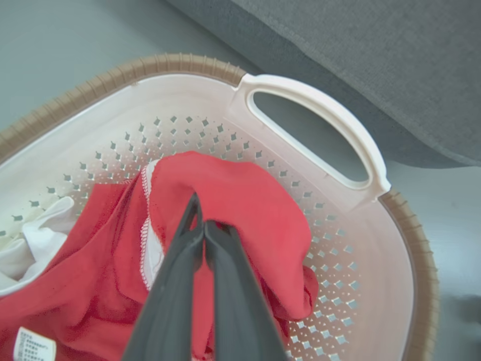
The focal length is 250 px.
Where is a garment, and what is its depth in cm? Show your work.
Pixel: (12, 267)
Edges: (17, 239), (43, 269)
Size in the image = √((43 - 17)² + (269 - 239)²) = 40 px
Physical size ≈ 2.6 cm
Depth = focal length · physical size / size in the image = 250 · 2.6 / 40 = 16.2 cm
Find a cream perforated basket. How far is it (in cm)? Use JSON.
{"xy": [168, 106], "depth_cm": 17.0}
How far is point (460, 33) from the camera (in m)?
0.15
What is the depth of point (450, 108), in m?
0.18
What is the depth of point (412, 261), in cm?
13.4
